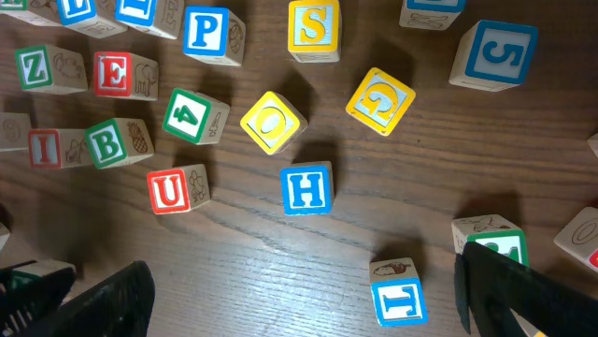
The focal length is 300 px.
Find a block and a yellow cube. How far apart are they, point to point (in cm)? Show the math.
Block: at (497, 45), depth ≈ 16.0 cm
Yellow cube: at (383, 97), depth ≈ 17.5 cm
Offset across the image ≈ 6.2 cm
Depth offset = 17.5 - 16.0 = 1.5 cm
Total distance = √(offset across the image² + depth offset²) = √(6.2² + 1.5²) = 6.4 cm
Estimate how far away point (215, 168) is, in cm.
23.5
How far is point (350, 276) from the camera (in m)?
0.223
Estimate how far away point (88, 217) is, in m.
0.265
